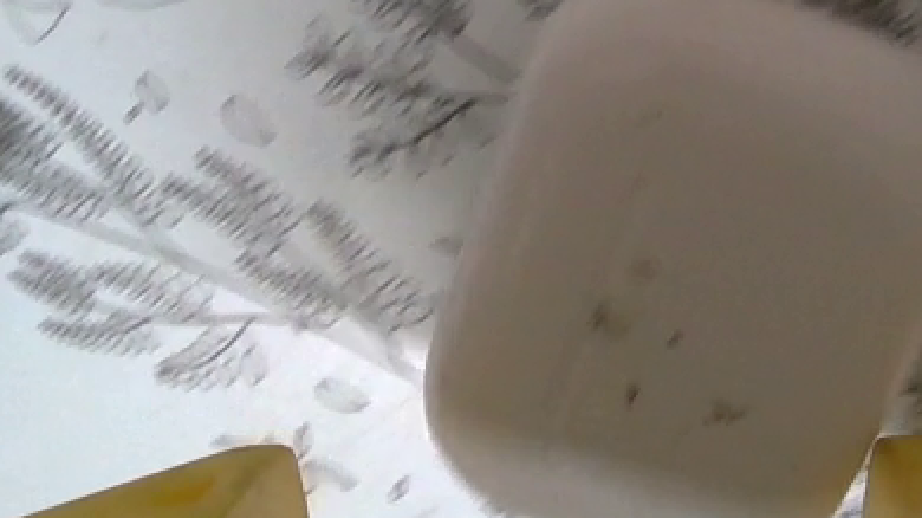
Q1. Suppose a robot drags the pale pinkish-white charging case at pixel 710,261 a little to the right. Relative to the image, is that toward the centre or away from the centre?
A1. away from the centre

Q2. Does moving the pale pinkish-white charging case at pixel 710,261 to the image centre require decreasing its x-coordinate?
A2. yes

